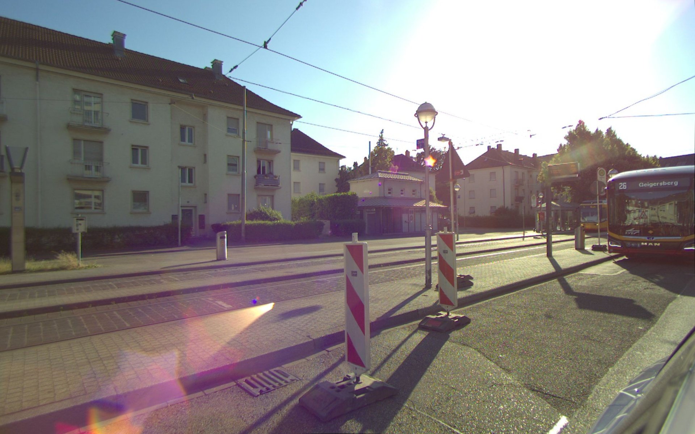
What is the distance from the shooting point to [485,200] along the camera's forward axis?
63.7m

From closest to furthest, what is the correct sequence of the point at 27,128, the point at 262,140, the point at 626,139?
the point at 27,128, the point at 262,140, the point at 626,139

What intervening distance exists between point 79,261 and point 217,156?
14.3m

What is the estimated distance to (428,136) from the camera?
7532mm

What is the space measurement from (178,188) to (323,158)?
30854 millimetres

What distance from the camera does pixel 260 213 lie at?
2628 centimetres

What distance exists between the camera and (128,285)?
902 cm

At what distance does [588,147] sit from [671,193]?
4372 cm

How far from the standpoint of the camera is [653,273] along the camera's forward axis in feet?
31.8

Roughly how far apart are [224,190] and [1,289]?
1909 cm

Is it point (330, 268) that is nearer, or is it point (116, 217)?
point (330, 268)

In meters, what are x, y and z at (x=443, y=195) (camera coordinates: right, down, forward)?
(21.94, -3.70, 78.08)

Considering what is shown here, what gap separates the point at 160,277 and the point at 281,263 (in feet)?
13.2

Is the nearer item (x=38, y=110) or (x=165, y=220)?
(x=38, y=110)

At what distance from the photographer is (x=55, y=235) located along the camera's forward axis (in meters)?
17.6

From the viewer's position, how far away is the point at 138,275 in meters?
10.5

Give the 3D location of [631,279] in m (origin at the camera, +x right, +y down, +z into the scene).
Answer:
(6.87, 1.53, 8.57)

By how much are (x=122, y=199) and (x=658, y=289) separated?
25875mm

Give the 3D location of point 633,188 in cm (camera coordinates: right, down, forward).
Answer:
(1014, -80, 1253)

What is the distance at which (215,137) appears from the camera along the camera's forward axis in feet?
88.5

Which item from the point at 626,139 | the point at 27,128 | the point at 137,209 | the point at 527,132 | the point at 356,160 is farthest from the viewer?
the point at 626,139

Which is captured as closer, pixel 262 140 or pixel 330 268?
pixel 330 268

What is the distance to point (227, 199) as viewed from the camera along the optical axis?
27.4m
